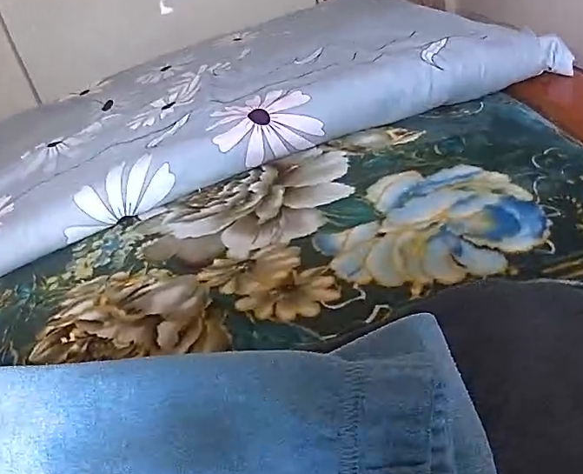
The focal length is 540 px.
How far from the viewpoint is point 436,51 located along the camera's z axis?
645 millimetres

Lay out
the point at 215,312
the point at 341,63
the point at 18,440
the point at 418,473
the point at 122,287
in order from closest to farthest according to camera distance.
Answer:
the point at 418,473 → the point at 18,440 → the point at 215,312 → the point at 122,287 → the point at 341,63

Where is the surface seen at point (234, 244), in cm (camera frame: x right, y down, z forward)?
(-5.7, 0.7, 53.1)

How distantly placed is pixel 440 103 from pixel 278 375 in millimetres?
592

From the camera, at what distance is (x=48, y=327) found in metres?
0.501

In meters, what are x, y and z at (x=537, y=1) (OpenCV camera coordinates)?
(1.200, -1.224, 2.263)

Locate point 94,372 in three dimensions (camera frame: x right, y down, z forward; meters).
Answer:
(-0.064, 0.042, 0.161)

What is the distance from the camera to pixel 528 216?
42.9 cm

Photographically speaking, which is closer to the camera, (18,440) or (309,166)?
(18,440)

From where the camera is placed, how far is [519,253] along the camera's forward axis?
0.391 meters

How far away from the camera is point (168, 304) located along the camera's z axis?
0.473 meters

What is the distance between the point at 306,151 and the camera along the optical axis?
65.9cm

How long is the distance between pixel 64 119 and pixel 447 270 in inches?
41.76

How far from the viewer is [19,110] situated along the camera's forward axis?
1746 millimetres

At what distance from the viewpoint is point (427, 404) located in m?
0.132

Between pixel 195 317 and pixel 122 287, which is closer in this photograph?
pixel 195 317

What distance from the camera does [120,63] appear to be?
1.757 meters

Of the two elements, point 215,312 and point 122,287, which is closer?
point 215,312

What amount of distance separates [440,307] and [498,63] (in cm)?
55.7

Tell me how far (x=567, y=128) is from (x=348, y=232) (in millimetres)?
317

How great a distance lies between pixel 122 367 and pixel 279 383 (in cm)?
5.4

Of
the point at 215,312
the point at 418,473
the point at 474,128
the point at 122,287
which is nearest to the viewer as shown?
the point at 418,473

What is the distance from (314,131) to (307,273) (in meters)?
0.246
